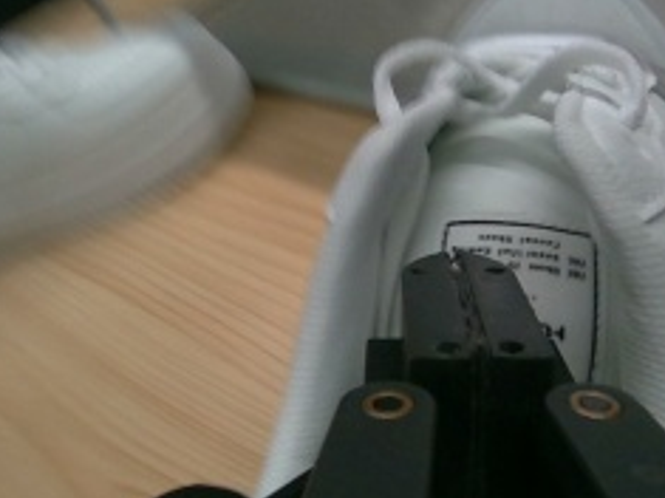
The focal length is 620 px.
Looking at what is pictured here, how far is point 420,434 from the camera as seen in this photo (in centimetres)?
6.5

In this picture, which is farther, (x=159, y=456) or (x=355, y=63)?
(x=355, y=63)

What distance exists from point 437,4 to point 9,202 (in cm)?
25.8

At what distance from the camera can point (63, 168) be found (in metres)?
0.308

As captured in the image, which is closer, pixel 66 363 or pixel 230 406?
pixel 230 406

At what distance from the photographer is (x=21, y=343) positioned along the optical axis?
0.923 ft

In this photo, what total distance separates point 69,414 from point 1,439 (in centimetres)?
2.8

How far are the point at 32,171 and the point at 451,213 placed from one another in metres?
0.230

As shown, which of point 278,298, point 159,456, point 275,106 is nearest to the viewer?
point 159,456

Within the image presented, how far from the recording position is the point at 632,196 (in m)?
0.129

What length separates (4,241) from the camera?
0.327m

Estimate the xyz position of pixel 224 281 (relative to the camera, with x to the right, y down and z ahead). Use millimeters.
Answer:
(-45, 14, 268)

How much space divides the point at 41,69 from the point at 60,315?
0.374ft

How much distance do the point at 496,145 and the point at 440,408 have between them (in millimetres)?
99

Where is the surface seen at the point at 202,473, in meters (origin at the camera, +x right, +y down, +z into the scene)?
(-0.043, 0.075, 0.208)

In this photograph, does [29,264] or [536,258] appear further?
[29,264]

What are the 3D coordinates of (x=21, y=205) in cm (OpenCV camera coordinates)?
(-14.8, -2.1, 31.4)

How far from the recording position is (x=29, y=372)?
0.268 metres

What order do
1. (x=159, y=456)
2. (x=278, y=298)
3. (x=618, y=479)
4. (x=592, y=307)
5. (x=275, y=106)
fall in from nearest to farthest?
(x=618, y=479), (x=592, y=307), (x=159, y=456), (x=278, y=298), (x=275, y=106)

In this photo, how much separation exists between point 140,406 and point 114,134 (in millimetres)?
137

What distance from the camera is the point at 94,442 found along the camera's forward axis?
23.1 cm

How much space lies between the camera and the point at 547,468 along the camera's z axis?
0.072 meters

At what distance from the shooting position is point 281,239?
27.5 centimetres
